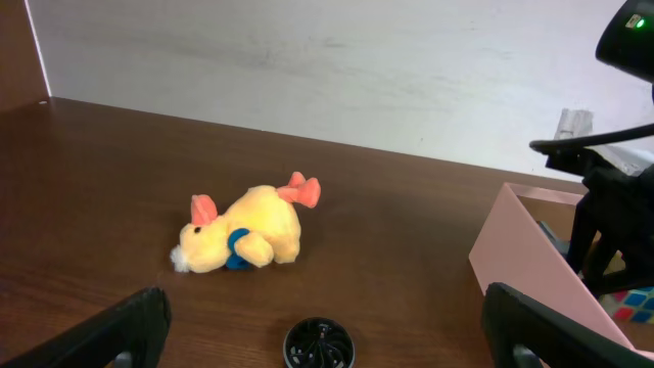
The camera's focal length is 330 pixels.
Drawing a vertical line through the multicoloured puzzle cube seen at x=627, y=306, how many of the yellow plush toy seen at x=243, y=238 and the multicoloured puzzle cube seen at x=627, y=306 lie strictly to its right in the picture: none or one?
None.

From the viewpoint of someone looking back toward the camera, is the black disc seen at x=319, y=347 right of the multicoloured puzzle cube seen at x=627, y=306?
Yes.

